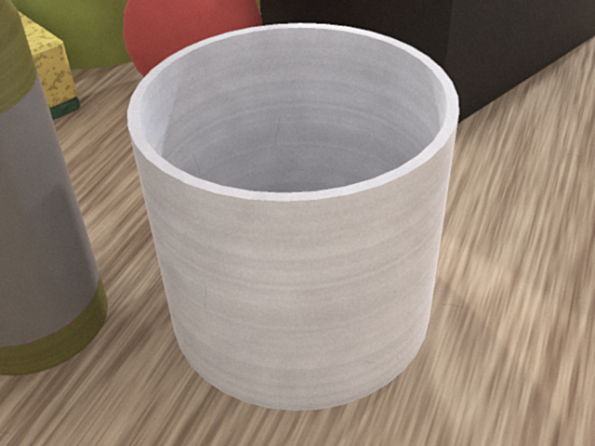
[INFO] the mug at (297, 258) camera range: 6.8 inches
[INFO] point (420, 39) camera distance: 11.8 inches
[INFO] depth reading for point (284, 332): 7.5 inches
